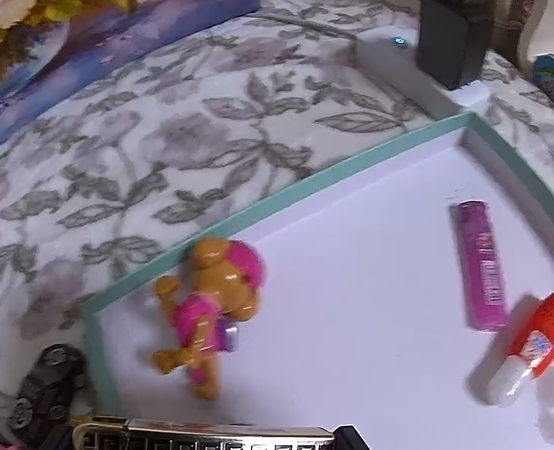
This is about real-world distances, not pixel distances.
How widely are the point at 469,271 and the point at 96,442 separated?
20.8cm

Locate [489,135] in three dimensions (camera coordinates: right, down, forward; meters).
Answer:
(0.151, -0.072, 0.233)

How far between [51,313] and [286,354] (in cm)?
16.9

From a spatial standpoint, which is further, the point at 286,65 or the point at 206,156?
the point at 286,65

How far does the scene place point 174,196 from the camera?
0.262 m

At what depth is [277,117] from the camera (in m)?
0.292

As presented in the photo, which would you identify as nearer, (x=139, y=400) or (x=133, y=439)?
(x=133, y=439)

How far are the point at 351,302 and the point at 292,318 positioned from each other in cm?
3.4

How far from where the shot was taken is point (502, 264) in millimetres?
206

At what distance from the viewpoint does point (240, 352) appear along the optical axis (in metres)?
0.195

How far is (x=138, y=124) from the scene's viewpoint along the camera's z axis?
31.4cm

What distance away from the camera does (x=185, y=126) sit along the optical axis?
0.989 feet

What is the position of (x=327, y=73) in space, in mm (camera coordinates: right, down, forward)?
(48, -136, 314)

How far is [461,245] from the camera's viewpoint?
0.215 meters

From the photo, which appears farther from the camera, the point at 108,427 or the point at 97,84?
the point at 97,84

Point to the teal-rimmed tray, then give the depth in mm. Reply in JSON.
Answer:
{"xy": [322, 179], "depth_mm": 222}

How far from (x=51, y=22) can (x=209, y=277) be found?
0.343 metres

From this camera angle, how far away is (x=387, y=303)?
0.201 m

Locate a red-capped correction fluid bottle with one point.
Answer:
(526, 348)

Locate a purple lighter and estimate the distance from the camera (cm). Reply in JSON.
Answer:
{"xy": [481, 274], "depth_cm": 19.4}
